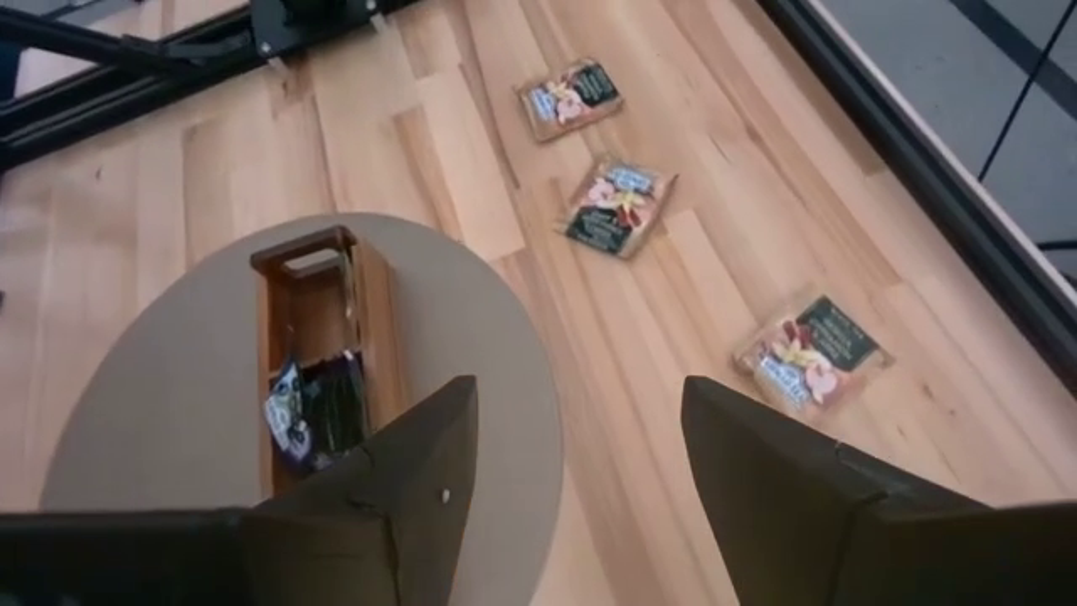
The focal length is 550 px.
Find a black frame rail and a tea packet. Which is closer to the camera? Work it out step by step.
Black frame rail: pixel (1027, 292), depth ≈ 31.0 cm
Tea packet: pixel (569, 98), depth ≈ 44.5 cm
Comparison: 31.0 < 44.5
Closer: black frame rail
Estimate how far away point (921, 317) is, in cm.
32.8
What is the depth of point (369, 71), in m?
0.507
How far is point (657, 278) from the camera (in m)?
0.371
